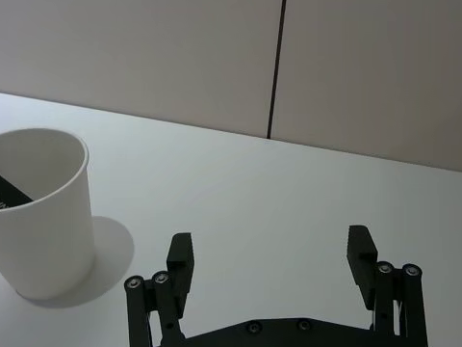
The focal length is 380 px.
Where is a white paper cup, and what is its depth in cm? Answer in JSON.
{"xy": [38, 242], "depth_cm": 25.2}
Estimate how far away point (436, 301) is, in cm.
32.9
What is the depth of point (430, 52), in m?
0.392
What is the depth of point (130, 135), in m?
0.479
